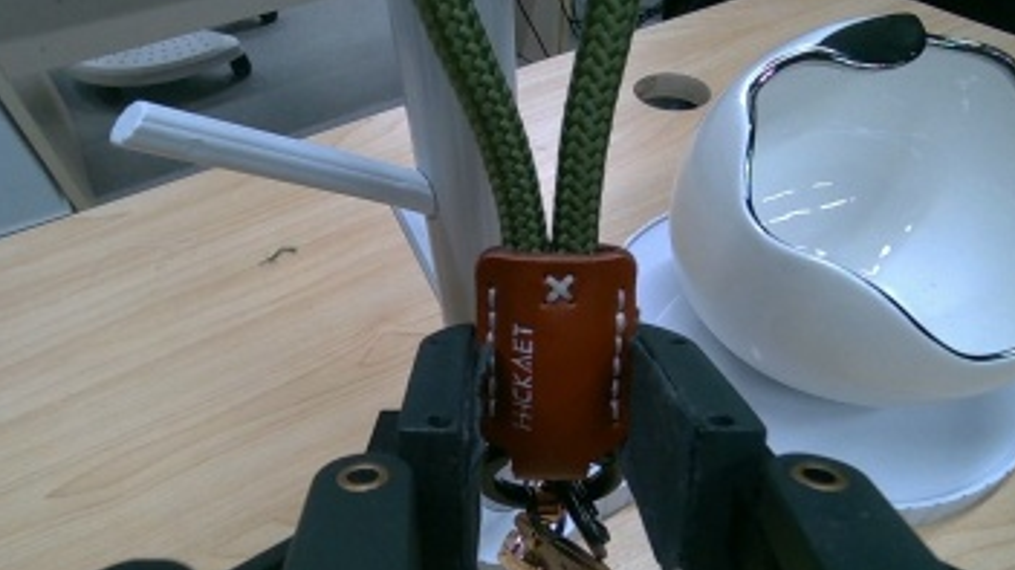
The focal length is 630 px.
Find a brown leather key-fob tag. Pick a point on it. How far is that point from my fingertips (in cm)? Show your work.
Where the fingertips would meet: pixel (539, 383), depth: about 11.4 cm
Brown leather key-fob tag: pixel (556, 299), depth: about 8.7 cm
Forward = object depth - fingertip depth = 8.7 - 11.4 = -2.7 cm
Right of the fingertips: about 0.0 cm
Down from the fingertips: about -1.3 cm
Distance = sqrt(forward^2 + right^2 + down^2) = sqrt((-2.7)^2 + 0.0^2 + (-1.3)^2) = 3.0 cm
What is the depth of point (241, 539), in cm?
22.0
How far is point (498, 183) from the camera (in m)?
0.090
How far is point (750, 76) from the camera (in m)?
0.199
